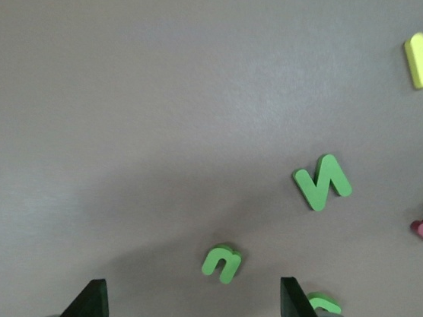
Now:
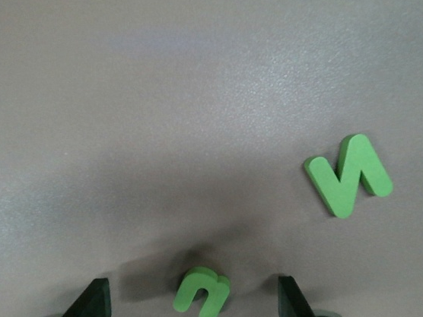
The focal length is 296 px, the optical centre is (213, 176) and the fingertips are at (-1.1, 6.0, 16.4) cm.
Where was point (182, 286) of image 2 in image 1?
[208, 257]
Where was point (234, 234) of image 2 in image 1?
[244, 222]
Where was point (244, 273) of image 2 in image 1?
[251, 248]
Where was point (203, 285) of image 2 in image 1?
[223, 256]
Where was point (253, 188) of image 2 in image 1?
[258, 190]
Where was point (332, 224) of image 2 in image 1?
[311, 215]
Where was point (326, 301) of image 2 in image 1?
[308, 269]
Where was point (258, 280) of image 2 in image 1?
[261, 254]
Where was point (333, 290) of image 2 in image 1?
[312, 262]
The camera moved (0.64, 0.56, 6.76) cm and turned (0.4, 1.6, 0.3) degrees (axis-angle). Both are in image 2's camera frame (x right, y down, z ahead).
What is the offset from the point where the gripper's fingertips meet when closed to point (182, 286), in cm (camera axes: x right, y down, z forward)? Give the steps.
Match in image 1: (208, 257)
Lens distortion: small
With the camera's turn undone = (208, 257) rotated by (-0.4, -1.6, -0.3) degrees = (200, 259)
Shift in y = 259 − 286 = -27 px
Pixels from centre = 259 − 176 = 83 px
Depth = (focal length × move down − pixels from centre × move ahead) / shift = (296 × 0.56 − 83 × 6.76) / (-27) = (165.76 − 561.08) / (-27) = -395.32 / (-27) = 14.6 cm
Right of the camera = (x − centre x) × depth / focal length = (182 − 213) × 14.6 / 296 = -1.5 cm
Down from the camera = (y − centre y) × depth / focal length = (286 − 176) × 14.6 / 296 = 5.4 cm
Offset = (right, down, depth) − fingertips = (-1.5, 5.4, 14.6) − (-1.1, 6.0, 16.4) = (-0.4, -0.6, -1.8) cm
Between the fingers? yes
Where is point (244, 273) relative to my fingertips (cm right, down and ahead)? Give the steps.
Match in image 1: (251, 248)
Lens distortion: small
With the camera's turn undone = (251, 248) rotated by (-0.4, -1.6, -0.3) degrees = (243, 250)
Shift in y = 250 − 273 = -23 px
Pixels from centre = 250 − 176 = 74 px
Depth = (focal length × move down − pixels from centre × move ahead) / shift = (296 × 0.56 − 74 × 6.76) / (-23) = (165.76 − 500.24) / (-23) = -334.48 / (-23) = 14.5 cm
Right of the camera = (x − centre x) × depth / focal length = (244 − 213) × 14.5 / 296 = 1.5 cm
Down from the camera = (y − centre y) × depth / focal length = (273 − 176) × 14.5 / 296 = 4.8 cm
Offset = (right, down, depth) − fingertips = (1.5, 4.8, 14.5) − (-1.1, 6.0, 16.4) = (2.6, -1.2, -1.9) cm
Between the fingers? maybe
